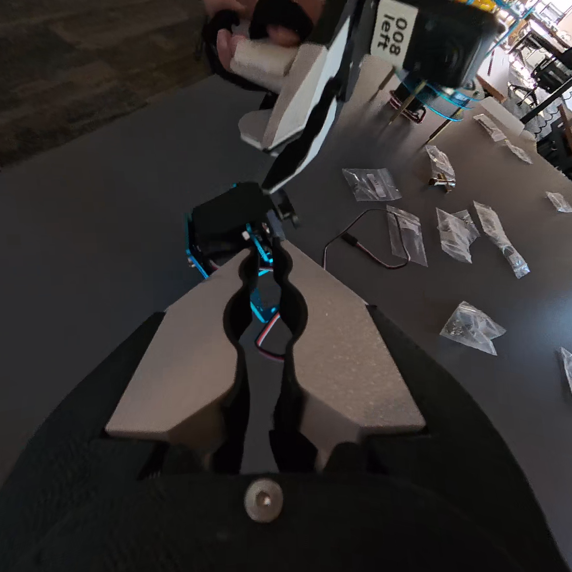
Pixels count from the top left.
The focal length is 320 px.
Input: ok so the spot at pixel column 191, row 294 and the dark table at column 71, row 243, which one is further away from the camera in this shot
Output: The dark table at column 71, row 243
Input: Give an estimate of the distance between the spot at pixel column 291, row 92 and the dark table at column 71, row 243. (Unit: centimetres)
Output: 14.4 centimetres
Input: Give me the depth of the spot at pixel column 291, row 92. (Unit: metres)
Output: 0.167 metres
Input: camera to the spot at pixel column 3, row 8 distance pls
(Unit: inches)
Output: 60.3 inches
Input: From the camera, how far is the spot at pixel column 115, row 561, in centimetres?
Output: 4.4 centimetres
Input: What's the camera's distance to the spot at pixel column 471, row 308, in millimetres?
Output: 310 millimetres
